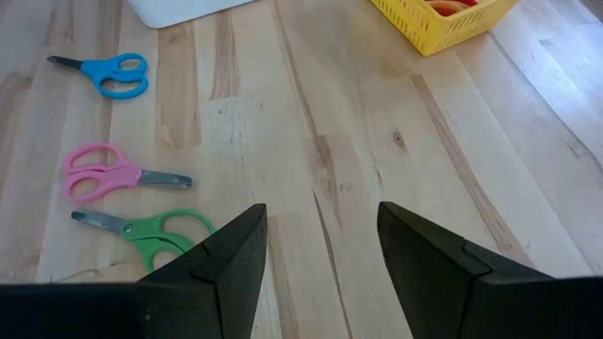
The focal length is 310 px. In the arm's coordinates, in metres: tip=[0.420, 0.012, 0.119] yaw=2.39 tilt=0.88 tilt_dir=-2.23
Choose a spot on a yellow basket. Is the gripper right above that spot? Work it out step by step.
Yellow basket: pixel (434, 32)
Where the gripper would land: (334, 279)
Error right in the picture ≈ 0.103 m
Error up in the picture ≈ 0.207 m
Picture right, in the arm's axes = (cos(yaw), sin(yaw)) = (cos(2.39), sin(2.39)) = (-0.731, 0.683)
Picture up, in the arm's axes = (-sin(yaw), cos(yaw)) = (-0.683, -0.731)
Move = error right × picture right + error up × picture up = 0.103 × (-0.731, 0.683) + 0.207 × (-0.683, -0.731) = (-0.217, -0.081) m
Target = tip + move = (0.420, 0.012) + (-0.217, -0.081) = (0.203, -0.069) m
Length of the move = √((-0.217)² + (-0.081)²) = 0.232 m
Lined up (within 0.02 m)? 0.232 ≥ 0.02, so no
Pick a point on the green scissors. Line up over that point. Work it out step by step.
Green scissors: pixel (141, 231)
Where the gripper would land: (334, 279)
Error right in the picture ≈ -0.147 m
Error up in the picture ≈ 0.035 m
Picture right, in the arm's axes = (cos(yaw), sin(yaw)) = (cos(2.39), sin(2.39)) = (-0.731, 0.683)
Picture up, in the arm's axes = (-sin(yaw), cos(yaw)) = (-0.683, -0.731)
Move = error right × picture right + error up × picture up = -0.147 × (-0.731, 0.683) + 0.035 × (-0.683, -0.731) = (0.084, -0.126) m
Target = tip + move = (0.420, 0.012) + (0.084, -0.126) = (0.504, -0.114) m
Length of the move = √(0.084² + (-0.126)²) = 0.151 m
Lined up before the move (within 0.02 m)? 0.151 ≥ 0.02, so no
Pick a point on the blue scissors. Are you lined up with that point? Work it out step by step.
Blue scissors: pixel (101, 70)
Where the gripper would land: (334, 279)
Error right in the picture ≈ -0.231 m
Error up in the picture ≈ 0.206 m
Picture right, in the arm's axes = (cos(yaw), sin(yaw)) = (cos(2.39), sin(2.39)) = (-0.731, 0.683)
Picture up, in the arm's axes = (-sin(yaw), cos(yaw)) = (-0.683, -0.731)
Move = error right × picture right + error up × picture up = -0.231 × (-0.731, 0.683) + 0.206 × (-0.683, -0.731) = (0.028, -0.308) m
Target = tip + move = (0.420, 0.012) + (0.028, -0.308) = (0.448, -0.296) m
Length of the move = √(0.028² + (-0.308)²) = 0.309 m
Lined up (within 0.02 m)? 0.309 ≥ 0.02, so no
